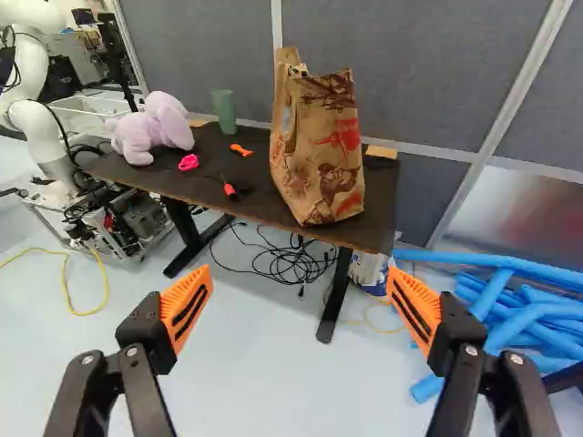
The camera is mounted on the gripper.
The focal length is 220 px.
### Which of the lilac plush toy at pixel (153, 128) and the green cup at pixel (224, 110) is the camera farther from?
That would be the green cup.

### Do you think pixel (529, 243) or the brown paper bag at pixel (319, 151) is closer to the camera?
The closer one is the brown paper bag at pixel (319, 151).

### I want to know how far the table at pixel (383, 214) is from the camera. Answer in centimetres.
Maybe 58.3 cm.

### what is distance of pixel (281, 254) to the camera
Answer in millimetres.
Around 1308 mm.

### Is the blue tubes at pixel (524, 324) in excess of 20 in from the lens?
Yes.

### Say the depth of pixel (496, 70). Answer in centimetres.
Estimated at 65.9 cm.

